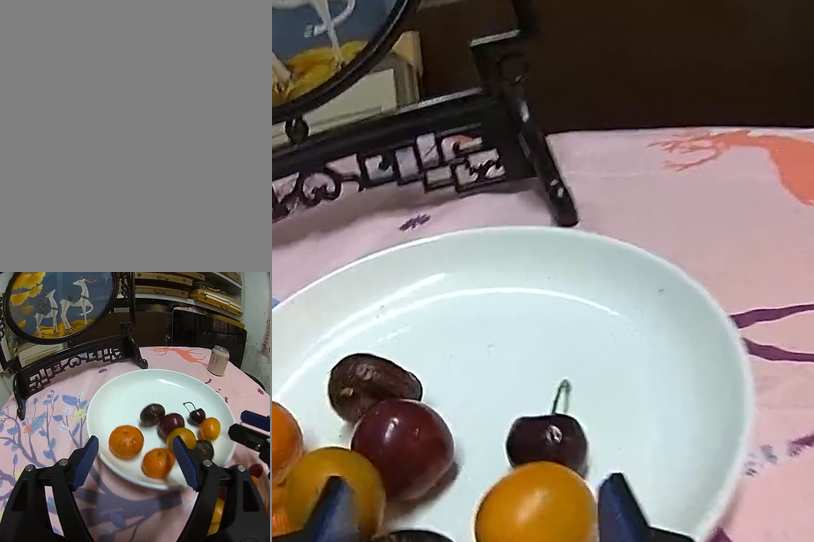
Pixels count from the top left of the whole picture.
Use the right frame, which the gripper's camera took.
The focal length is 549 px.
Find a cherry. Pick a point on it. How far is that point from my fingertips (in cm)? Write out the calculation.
Where the fingertips would meet: at (484, 499), depth ~ 12.9 cm
Cherry: at (546, 440), depth ~ 19.3 cm
Forward = object depth - fingertip depth = 19.3 - 12.9 = 6.4 cm
Right of the fingertips ~ 2.3 cm
Down from the fingertips ~ -0.4 cm
Distance = sqrt(forward**2 + right**2 + down**2) = sqrt(6.4**2 + 2.3**2 + (-0.4)**2) = 6.8 cm
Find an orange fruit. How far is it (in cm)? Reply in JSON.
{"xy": [535, 518], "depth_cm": 16.1}
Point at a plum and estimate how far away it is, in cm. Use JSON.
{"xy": [403, 449], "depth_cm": 19.8}
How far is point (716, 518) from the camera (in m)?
0.147
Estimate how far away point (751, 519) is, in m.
0.176
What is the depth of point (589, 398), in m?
0.240
